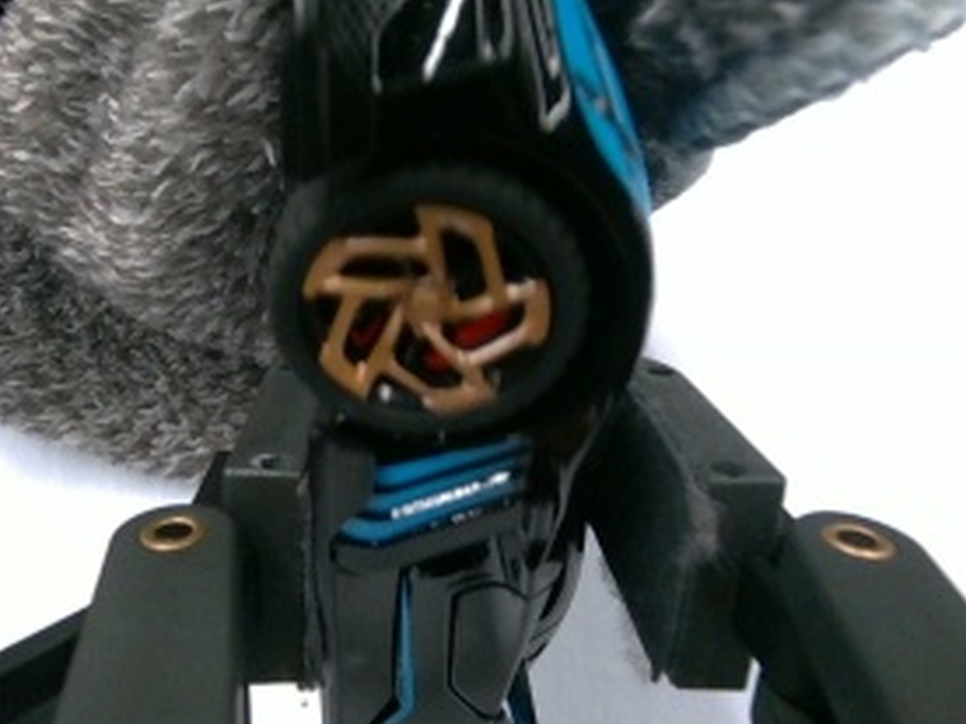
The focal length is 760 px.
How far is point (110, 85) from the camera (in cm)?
14.1
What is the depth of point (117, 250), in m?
0.149
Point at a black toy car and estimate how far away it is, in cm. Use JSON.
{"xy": [460, 267], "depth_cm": 6.7}
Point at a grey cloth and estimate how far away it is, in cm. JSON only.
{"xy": [61, 288], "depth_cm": 16.8}
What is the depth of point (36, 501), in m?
0.185
